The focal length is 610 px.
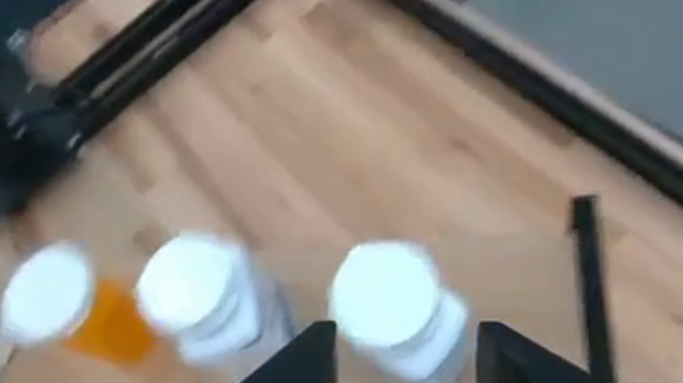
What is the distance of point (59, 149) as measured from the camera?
597 mm

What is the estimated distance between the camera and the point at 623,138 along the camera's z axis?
1.489 feet

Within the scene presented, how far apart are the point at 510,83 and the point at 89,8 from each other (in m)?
0.495

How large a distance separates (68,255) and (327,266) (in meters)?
0.123

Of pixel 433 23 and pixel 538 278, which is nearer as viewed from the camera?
pixel 538 278

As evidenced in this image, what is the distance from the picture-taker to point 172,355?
31.8cm

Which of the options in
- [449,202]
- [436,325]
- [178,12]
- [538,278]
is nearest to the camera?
[436,325]

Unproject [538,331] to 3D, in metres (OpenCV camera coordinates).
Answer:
(0.089, 0.063, 0.270)

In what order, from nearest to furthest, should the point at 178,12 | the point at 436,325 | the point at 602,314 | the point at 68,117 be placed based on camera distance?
the point at 436,325, the point at 602,314, the point at 68,117, the point at 178,12

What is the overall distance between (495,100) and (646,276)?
0.614 ft

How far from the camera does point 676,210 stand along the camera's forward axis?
42.7 cm

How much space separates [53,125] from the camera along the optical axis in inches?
23.76

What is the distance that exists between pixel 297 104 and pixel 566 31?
119.7 cm

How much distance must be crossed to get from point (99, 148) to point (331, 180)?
0.826 ft

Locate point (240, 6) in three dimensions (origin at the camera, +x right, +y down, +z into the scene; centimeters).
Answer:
(-10.3, -19.0, 64.9)

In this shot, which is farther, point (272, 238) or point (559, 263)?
point (272, 238)

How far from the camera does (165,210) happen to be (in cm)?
55.4

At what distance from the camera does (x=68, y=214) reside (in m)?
0.585

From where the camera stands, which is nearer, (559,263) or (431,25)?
(559,263)

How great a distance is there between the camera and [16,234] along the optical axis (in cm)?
59.1

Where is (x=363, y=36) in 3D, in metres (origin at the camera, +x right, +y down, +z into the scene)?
(0.021, -0.144, 0.588)

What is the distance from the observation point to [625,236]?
16.86 inches

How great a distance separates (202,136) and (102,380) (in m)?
0.303
